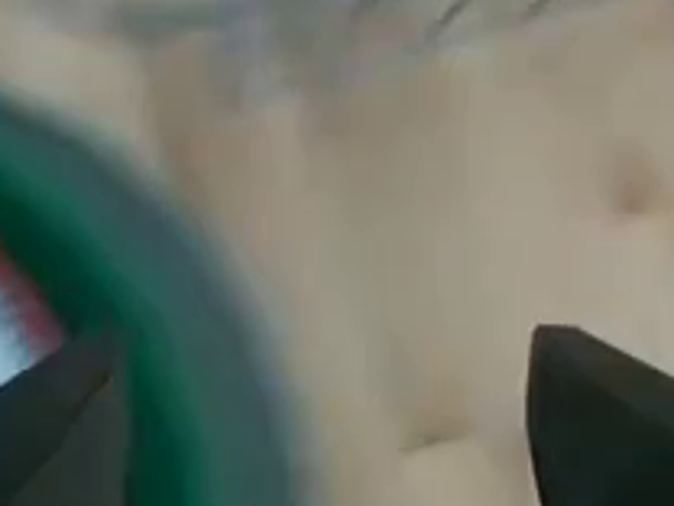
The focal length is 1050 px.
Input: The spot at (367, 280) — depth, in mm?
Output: around 294 millimeters
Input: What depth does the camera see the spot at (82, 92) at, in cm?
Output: around 30.0 centimeters
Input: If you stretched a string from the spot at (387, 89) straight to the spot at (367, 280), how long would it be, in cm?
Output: around 5.6 centimeters
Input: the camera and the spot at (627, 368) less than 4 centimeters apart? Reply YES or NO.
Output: NO
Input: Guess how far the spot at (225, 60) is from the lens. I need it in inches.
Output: around 12.0 inches
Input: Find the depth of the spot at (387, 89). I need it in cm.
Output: around 30.4 centimeters
